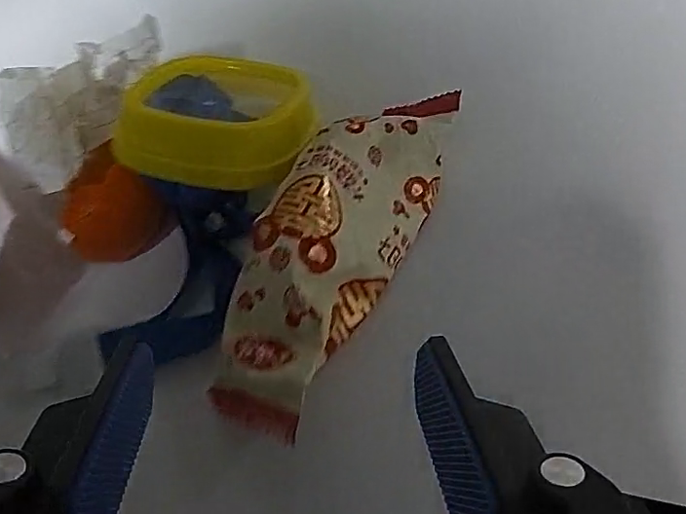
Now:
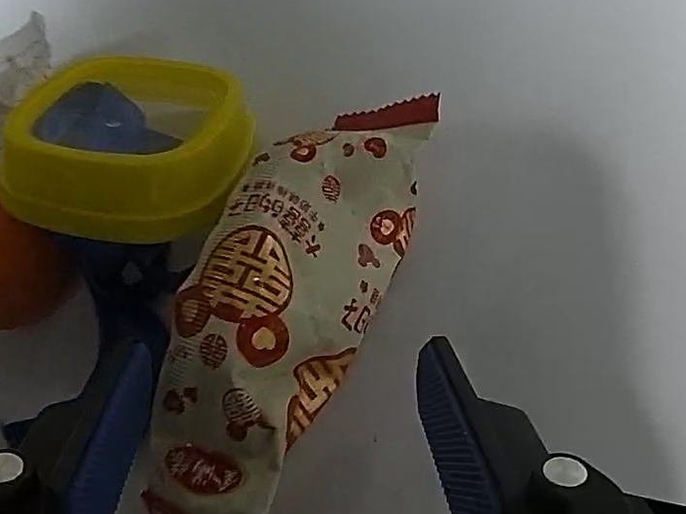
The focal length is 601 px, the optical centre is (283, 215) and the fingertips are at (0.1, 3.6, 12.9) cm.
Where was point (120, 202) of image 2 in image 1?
[212, 158]
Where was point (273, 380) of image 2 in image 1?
[323, 287]
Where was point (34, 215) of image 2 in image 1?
[143, 165]
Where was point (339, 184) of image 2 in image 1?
[381, 153]
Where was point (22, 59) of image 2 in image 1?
[133, 53]
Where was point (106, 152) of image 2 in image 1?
[204, 119]
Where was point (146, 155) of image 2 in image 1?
[234, 122]
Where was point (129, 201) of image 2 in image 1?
[219, 157]
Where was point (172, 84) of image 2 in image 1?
[254, 78]
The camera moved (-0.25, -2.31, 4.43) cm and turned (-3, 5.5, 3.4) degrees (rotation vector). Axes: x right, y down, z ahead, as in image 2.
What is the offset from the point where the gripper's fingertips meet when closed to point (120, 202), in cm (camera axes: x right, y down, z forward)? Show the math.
Same point in image 1: (212, 158)
Lens distortion: small
With the camera's turn undone = (212, 158) rotated by (3, -5.5, -3.4) degrees = (148, 131)
Shift in y = 131 - 202 = -71 px
Pixels from centre = 131 - 215 = -84 px
Depth = (focal length × move down - pixels from centre × move ahead) / shift = (601 × (-2.31) - (-84) × 4.43) / (-71) = (-1388.31 - (-372.12)) / (-71) = -1016.19 / (-71) = 14.3 cm
Right of the camera = (x - centre x) × depth / focal length = (120 - 283) × 14.3 / 601 = -3.9 cm
Down from the camera = (y - centre y) × depth / focal length = (202 - 215) × 14.3 / 601 = -0.3 cm
From the fingertips = (right, down, depth) - fingertips = (-3.9, -0.3, 14.3) - (0.1, 3.6, 12.9) = (-4.0, -3.9, 1.4) cm
Between the fingers? no
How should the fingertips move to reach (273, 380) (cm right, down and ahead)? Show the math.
Same point in image 1: (323, 287)
Lens distortion: small
With the camera's turn undone = (323, 287) rotated by (3, -5.5, -3.4) degrees = (268, 254)
Shift in y = 254 - 380 = -126 px
Pixels from centre = 254 - 215 = 39 px
Depth = (focal length × move down - pixels from centre × move ahead) / shift = (601 × (-2.31) - 39 × 4.43) / (-126) = (-1388.31 - 172.77) / (-126) = -1561.08 / (-126) = 12.4 cm
Right of the camera = (x - centre x) × depth / focal length = (273 - 283) × 12.4 / 601 = -0.2 cm
Down from the camera = (y - centre y) × depth / focal length = (380 - 215) × 12.4 / 601 = 3.4 cm
From the fingertips = (right, down, depth) - fingertips = (-0.2, 3.4, 12.4) - (0.1, 3.6, 12.9) = (-0.3, -0.2, -0.5) cm
Between the fingers? yes
